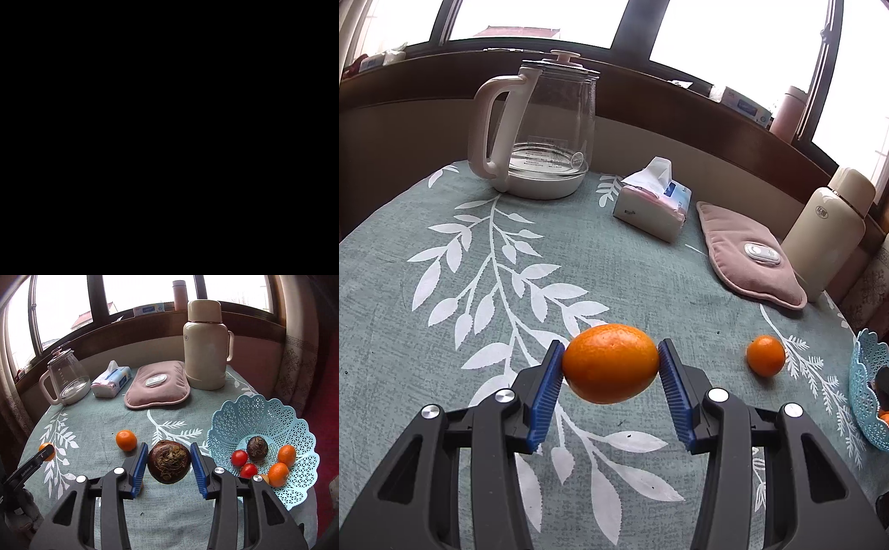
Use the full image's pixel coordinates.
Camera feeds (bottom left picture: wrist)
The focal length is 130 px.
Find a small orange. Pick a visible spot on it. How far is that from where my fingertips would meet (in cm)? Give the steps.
Where the fingertips would meet: pixel (169, 449), depth ≈ 12.9 cm
Small orange: pixel (126, 443), depth ≈ 21.5 cm
Forward = object depth − fingertip depth = 21.5 − 12.9 = 8.6 cm
Right of the fingertips ≈ -7.4 cm
Down from the fingertips ≈ 1.5 cm
Straight-line distance = √(forward² + right² + down²) = √(8.6² + (-7.4)² + 1.5²) = 11.4 cm
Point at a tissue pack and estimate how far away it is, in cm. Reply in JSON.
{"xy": [111, 382], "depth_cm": 35.9}
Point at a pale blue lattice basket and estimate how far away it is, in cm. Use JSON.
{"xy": [254, 406], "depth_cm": 22.1}
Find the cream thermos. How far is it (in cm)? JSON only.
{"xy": [205, 349], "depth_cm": 28.2}
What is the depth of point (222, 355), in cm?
29.4
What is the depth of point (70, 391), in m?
0.38
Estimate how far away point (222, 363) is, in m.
0.31
